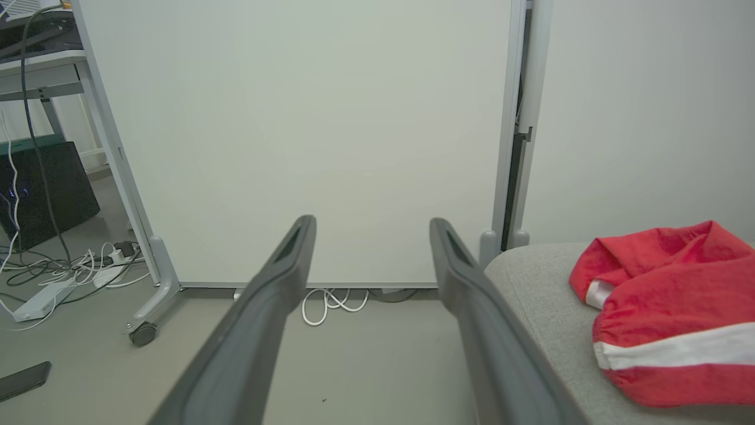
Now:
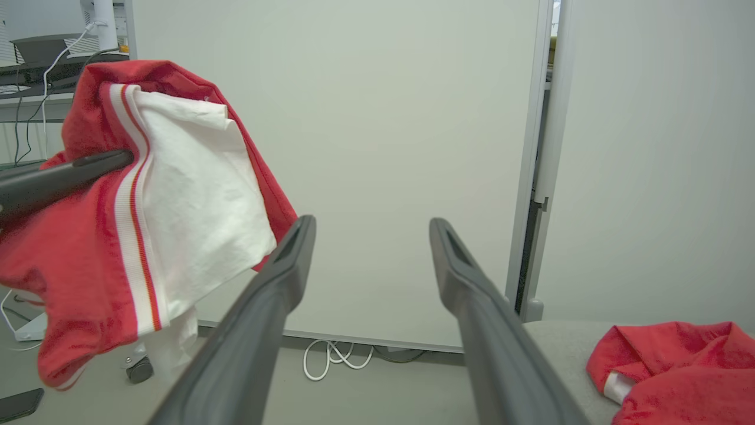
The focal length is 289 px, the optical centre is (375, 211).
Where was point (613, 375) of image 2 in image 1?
[595, 283]
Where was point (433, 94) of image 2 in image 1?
[408, 20]
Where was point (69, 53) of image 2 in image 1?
[8, 15]
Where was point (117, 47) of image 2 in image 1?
[59, 4]
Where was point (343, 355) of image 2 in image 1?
[340, 300]
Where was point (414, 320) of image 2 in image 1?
[406, 261]
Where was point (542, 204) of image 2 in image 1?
[526, 134]
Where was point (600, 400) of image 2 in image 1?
[583, 308]
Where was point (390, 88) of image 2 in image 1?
[360, 17]
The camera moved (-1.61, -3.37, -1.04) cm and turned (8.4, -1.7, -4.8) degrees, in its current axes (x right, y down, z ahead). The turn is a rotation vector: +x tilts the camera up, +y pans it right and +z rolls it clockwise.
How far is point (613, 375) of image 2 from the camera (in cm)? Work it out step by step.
Same point in image 1: (595, 283)
Lens distortion: too large to triangulate
Depth ≈ 29.9 cm
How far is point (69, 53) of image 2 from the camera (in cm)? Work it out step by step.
Same point in image 1: (8, 15)
Lens distortion: too large to triangulate
Depth ≈ 90.6 cm
